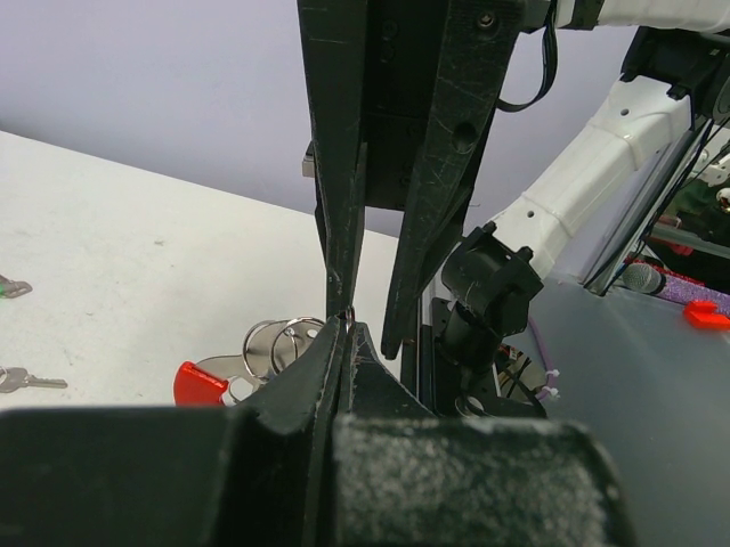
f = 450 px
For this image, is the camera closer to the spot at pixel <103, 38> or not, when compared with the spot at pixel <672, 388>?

No

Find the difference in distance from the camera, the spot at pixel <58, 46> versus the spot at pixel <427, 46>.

529 mm

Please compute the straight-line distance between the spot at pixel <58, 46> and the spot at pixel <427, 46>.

768 mm

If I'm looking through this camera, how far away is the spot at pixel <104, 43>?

663 mm

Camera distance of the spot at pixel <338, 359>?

106 mm

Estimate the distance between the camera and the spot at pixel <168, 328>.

443 mm

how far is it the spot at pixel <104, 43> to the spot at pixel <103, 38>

8 mm

